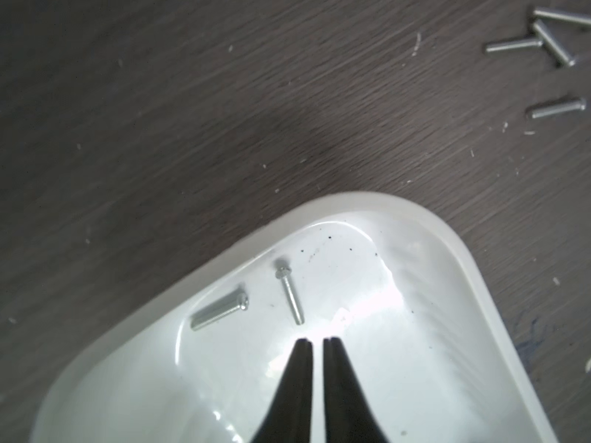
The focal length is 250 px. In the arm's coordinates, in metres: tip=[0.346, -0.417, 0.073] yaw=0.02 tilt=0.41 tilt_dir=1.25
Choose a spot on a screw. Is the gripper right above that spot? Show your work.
Screw: pixel (283, 271)
Where the gripper would land: (300, 297)
Error right in the picture ≈ -0.009 m
Error up in the picture ≈ 0.015 m
Picture right, in the arm's axes = (cos(yaw), sin(yaw)) = (cos(0.02), sin(0.02)) = (1.000, 0.020)
Picture up, in the arm's axes = (-sin(yaw), cos(yaw)) = (-0.020, 1.000)
Move = error right × picture right + error up × picture up = -0.009 × (1.000, 0.020) + 0.015 × (-0.020, 1.000) = (-0.009, 0.015) m
Target = tip + move = (0.346, -0.417) + (-0.009, 0.015) = (0.337, -0.402) m
Length of the move = √((-0.009)² + 0.015²) = 0.017 m
Lined up (within 0.02 m)? 0.017 < 0.02, so yes
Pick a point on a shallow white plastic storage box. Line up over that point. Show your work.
Shallow white plastic storage box: pixel (389, 287)
Where the gripper would land: (300, 297)
Error right in the picture ≈ 0.055 m
Error up in the picture ≈ 0.004 m
Picture right, in the arm's axes = (cos(yaw), sin(yaw)) = (cos(0.02), sin(0.02)) = (1.000, 0.020)
Picture up, in the arm's axes = (-sin(yaw), cos(yaw)) = (-0.020, 1.000)
Move = error right × picture right + error up × picture up = 0.055 × (1.000, 0.020) + 0.004 × (-0.020, 1.000) = (0.055, 0.005) m
Target = tip + move = (0.346, -0.417) + (0.055, 0.005) = (0.401, -0.412) m
Length of the move = √(0.055² + 0.005²) = 0.055 m
Already lined up (within 0.02 m)? 0.055 ≥ 0.02, so no
